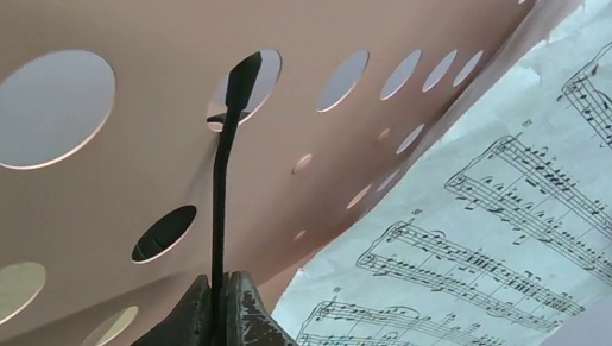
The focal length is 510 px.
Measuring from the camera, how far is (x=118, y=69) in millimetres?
72

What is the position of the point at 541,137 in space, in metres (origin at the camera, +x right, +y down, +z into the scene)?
(0.073, -0.011, 0.168)

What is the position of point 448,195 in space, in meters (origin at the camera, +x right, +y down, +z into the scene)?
(0.045, 0.007, 0.169)

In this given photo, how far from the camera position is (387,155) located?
239 millimetres

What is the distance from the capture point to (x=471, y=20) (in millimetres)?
188

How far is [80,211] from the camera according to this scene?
3.47 inches

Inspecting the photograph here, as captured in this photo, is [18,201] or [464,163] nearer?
[18,201]

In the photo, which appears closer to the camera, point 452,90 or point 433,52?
point 433,52

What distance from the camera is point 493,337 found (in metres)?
0.26

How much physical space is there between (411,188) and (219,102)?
0.259ft

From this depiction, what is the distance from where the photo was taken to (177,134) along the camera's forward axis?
0.313 feet

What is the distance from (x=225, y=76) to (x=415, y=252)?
0.11 m

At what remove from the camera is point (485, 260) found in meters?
0.21

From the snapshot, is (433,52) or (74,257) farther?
(433,52)

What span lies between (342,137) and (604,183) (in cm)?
10.4

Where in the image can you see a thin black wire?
(221, 178)

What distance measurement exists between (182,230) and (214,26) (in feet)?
0.20

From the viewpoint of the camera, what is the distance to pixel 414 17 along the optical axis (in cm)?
14.7
